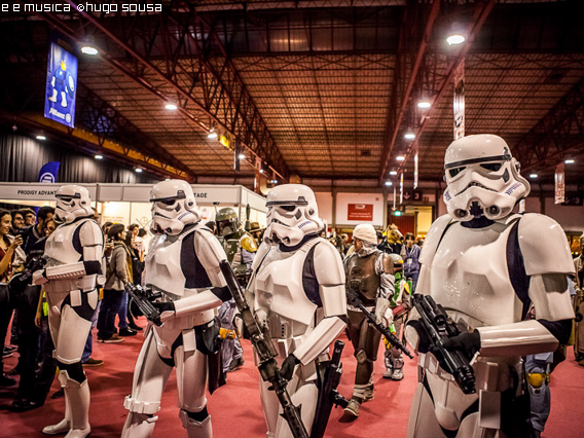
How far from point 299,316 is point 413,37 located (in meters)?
8.19

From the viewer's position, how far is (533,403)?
340cm

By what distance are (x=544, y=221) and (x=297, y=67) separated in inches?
463

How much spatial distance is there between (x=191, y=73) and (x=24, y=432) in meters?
11.5

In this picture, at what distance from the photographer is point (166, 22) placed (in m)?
10.2

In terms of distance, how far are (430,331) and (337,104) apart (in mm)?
14378

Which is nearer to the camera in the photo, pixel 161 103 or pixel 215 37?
pixel 215 37

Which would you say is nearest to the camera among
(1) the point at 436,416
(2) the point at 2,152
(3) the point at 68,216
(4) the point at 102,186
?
(1) the point at 436,416

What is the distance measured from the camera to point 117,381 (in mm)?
5152

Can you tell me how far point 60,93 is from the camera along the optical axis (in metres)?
8.21

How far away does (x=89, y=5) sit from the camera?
799cm

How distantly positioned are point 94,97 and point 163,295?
16400mm

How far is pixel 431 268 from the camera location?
1994mm

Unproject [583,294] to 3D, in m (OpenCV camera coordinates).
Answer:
(4.26, 1.10, 6.16)

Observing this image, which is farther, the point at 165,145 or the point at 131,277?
the point at 165,145

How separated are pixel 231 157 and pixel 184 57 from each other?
1202 centimetres

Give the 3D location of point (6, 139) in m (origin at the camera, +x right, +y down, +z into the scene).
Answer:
(-10.89, -3.04, 16.59)

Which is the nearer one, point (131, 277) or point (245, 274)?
point (245, 274)

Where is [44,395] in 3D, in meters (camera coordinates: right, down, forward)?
(-2.41, 1.72, 4.23)

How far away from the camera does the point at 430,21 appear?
718 cm

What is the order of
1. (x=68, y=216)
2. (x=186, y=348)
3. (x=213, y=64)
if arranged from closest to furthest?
(x=186, y=348), (x=68, y=216), (x=213, y=64)

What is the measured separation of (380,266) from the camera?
4.62m

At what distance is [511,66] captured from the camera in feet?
38.3
